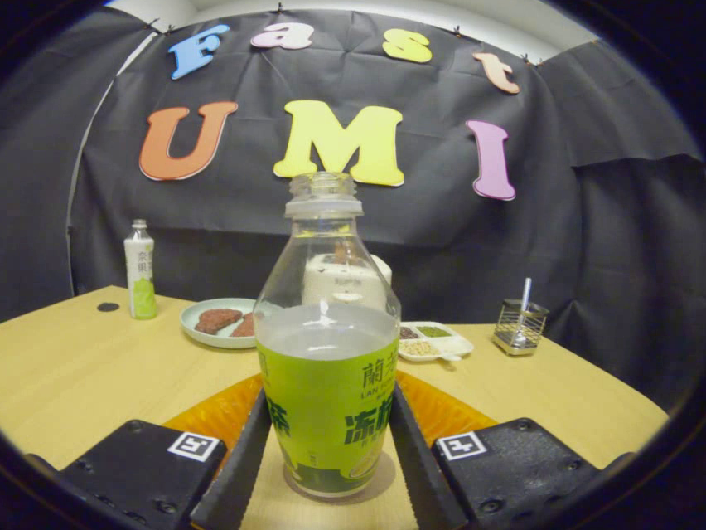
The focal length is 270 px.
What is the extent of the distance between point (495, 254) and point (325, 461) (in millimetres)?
754

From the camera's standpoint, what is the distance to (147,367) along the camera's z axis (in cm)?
26.2

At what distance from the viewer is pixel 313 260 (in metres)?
0.104

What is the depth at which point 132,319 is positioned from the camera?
39.2 centimetres

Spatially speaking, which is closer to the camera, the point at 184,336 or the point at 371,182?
the point at 184,336

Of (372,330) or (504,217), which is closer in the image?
(372,330)

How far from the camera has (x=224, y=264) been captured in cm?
61.7

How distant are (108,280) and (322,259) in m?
0.892

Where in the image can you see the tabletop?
(68, 371)

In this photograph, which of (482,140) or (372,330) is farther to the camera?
(482,140)

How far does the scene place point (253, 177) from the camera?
612mm

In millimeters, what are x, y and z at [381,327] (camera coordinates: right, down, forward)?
(11, 28, 101)

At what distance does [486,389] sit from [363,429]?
1.027 ft

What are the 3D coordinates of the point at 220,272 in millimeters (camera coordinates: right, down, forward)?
(-335, 21, 617)

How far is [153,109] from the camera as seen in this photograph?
1.750 ft

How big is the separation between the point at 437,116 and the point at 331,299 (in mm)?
821

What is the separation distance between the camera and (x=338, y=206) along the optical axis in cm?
10.6

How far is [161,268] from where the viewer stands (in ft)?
1.952
